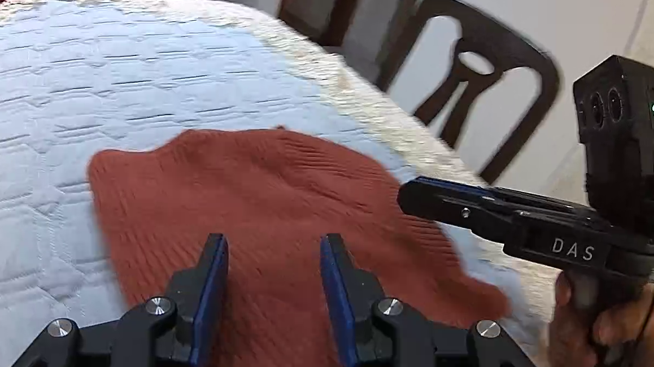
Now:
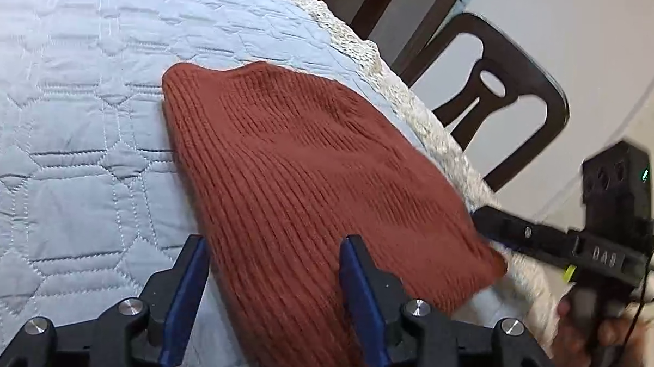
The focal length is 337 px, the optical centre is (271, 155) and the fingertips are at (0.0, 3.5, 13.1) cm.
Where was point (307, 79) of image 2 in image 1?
[245, 137]
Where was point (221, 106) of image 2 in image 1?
[149, 197]
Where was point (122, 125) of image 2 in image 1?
[55, 237]
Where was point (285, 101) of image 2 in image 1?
[219, 173]
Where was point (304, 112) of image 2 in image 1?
[243, 181]
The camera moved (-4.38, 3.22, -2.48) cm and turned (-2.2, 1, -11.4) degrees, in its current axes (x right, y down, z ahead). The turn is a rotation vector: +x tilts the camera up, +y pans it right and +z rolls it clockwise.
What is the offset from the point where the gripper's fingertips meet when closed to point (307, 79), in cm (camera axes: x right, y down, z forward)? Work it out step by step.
Match in image 1: (245, 137)
Lens distortion: small
Corrected for the turn = (245, 137) rotated by (2.2, -1, 11.4) degrees = (244, 119)
Shift in x = 244 - 307 = -63 px
Pixels from centre = 244 - 271 = -27 px
Depth = (focal length × move right - pixels from centre × move ahead) / shift = (337 × (-4.38) - (-27) × (-2.48)) / (-63) = (-1476.06 - 66.96) / (-63) = -1543.02 / (-63) = 24.5 cm
Right of the camera ≈ 2.7 cm
Down from the camera ≈ -5.7 cm
From the fingertips = (right, down, depth) - fingertips = (2.7, -5.7, 24.5) - (0.0, 3.5, 13.1) = (2.7, -9.2, 11.4) cm
Between the fingers? no
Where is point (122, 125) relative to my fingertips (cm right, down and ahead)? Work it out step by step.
Match in image 1: (55, 237)
Lens distortion: too large to triangulate
Estimated depth ≈ 17.9 cm
Right of the camera ≈ -8.6 cm
Down from the camera ≈ -1.7 cm
From the fingertips = (right, down, depth) - fingertips = (-8.6, -1.7, 17.9) - (0.0, 3.5, 13.1) = (-8.6, -5.2, 4.8) cm
Between the fingers? no
